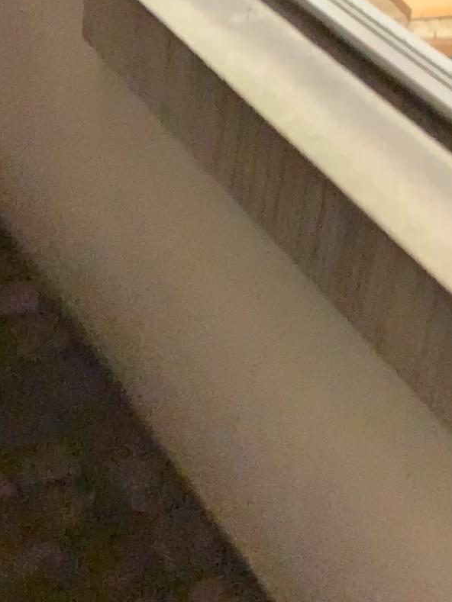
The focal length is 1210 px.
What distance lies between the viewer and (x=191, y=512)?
69.7 inches

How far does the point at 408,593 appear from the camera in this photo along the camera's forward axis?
1.31 metres

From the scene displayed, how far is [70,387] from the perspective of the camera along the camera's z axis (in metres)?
1.99

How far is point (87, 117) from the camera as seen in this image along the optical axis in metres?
1.83

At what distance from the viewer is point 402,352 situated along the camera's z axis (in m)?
1.16

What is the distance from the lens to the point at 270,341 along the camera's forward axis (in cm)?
146

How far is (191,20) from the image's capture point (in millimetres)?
1463
